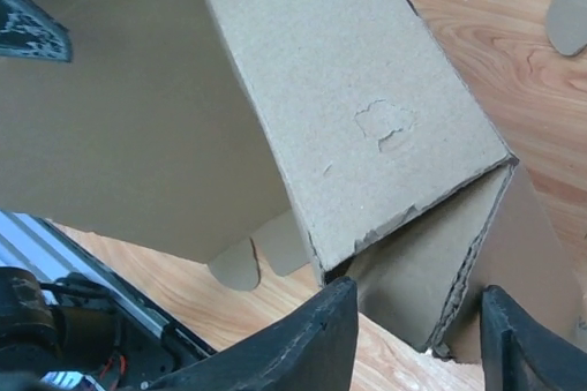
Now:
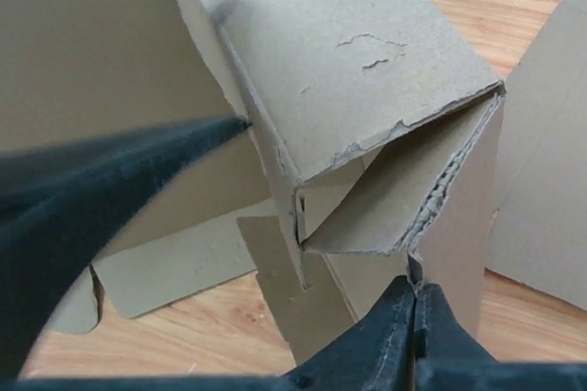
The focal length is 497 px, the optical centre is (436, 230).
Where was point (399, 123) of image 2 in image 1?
moved
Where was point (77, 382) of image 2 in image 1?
on the gripper
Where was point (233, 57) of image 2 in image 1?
moved
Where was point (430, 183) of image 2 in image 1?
moved
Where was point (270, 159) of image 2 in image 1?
moved
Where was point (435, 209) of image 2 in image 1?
moved
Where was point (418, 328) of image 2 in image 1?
on the gripper
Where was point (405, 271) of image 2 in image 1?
moved
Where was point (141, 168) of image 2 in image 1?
moved
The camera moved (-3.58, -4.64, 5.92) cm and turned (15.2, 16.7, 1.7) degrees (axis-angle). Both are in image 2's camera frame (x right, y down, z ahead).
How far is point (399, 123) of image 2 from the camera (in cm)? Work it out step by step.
In image 1: it moved, so can't triangulate
Depth by eye: about 12.7 cm
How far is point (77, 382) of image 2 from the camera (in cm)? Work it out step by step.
In image 1: it moves with the camera, so can't triangulate
Depth by eye: about 3.5 cm
